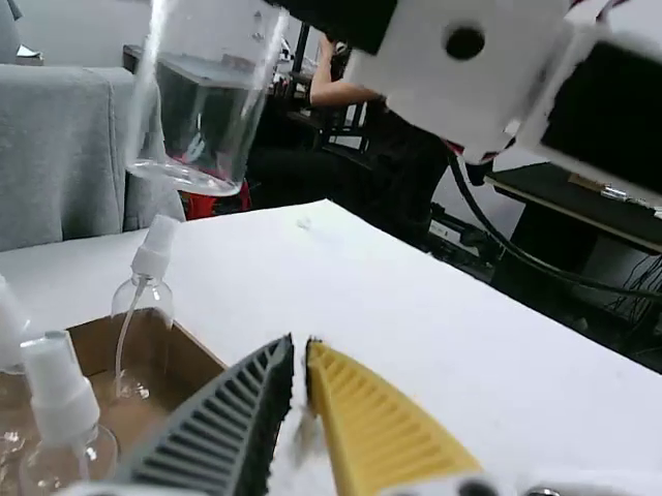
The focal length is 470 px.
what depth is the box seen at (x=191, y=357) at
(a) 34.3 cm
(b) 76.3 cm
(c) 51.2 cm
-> a
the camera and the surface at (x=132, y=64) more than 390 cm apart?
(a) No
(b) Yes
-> a
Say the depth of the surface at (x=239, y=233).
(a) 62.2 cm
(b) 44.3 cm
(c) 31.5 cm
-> a
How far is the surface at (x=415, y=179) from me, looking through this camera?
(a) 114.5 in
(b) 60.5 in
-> b
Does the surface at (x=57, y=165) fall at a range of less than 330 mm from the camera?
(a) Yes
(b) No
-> b
